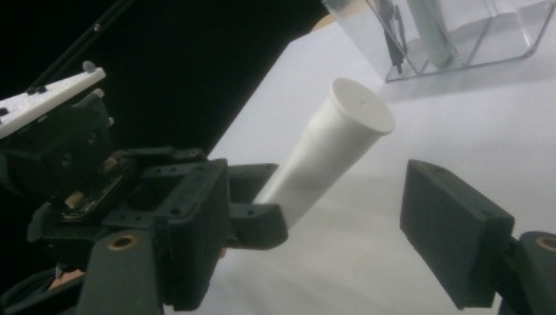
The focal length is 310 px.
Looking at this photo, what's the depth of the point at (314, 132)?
About 112 mm.
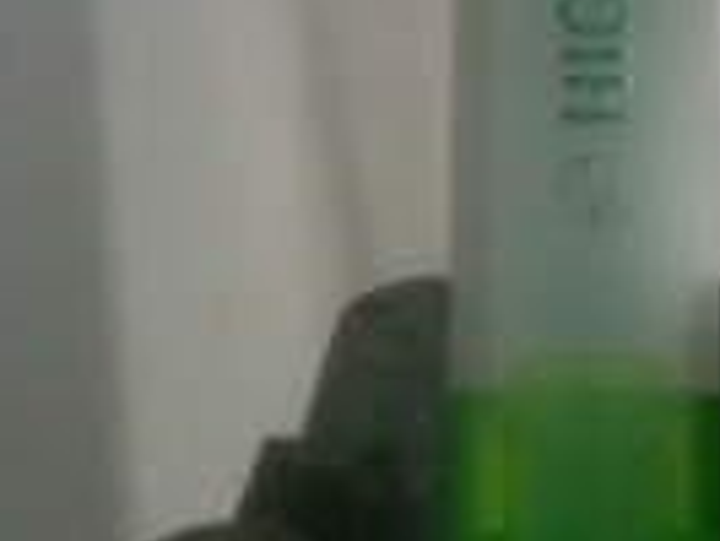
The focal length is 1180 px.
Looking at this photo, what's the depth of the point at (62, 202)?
About 148 mm.
